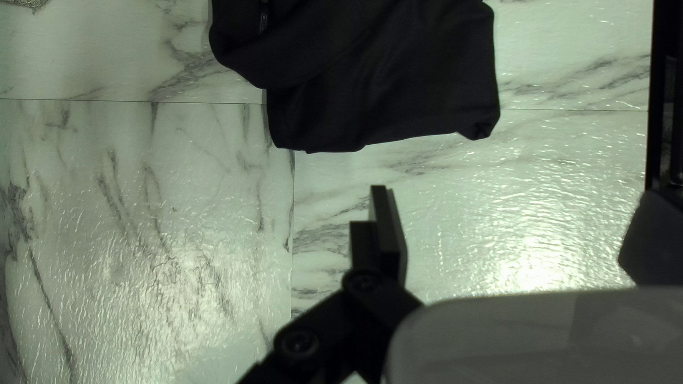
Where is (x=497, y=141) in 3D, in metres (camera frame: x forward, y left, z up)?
(0.373, -0.139, 0.044)

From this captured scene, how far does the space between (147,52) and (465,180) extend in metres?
0.310

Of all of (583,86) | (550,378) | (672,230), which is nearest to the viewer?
(550,378)

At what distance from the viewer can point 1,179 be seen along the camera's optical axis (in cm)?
37.9

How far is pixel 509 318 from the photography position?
0.073m

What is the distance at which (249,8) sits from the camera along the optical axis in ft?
1.159

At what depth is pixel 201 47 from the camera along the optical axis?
1.238ft

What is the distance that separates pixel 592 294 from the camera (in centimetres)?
7.8

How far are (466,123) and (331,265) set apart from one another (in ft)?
0.566

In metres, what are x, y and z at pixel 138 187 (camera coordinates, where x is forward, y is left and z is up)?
(0.378, 0.187, 0.004)

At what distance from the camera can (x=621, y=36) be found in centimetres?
36.9

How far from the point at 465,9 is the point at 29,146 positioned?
411mm

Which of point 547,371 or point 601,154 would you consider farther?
point 601,154

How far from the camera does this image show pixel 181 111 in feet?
1.239

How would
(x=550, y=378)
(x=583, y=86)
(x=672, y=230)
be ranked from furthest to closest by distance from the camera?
(x=583, y=86)
(x=672, y=230)
(x=550, y=378)

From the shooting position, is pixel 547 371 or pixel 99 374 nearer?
pixel 547 371

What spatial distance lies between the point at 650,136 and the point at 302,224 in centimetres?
31.7

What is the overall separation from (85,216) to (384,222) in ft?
1.181

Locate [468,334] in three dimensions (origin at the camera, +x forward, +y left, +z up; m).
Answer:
(0.070, -0.021, -0.024)

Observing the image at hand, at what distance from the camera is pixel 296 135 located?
1.197ft

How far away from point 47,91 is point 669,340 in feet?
1.524

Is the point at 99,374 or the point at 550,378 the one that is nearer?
the point at 550,378

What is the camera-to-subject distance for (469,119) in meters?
0.360
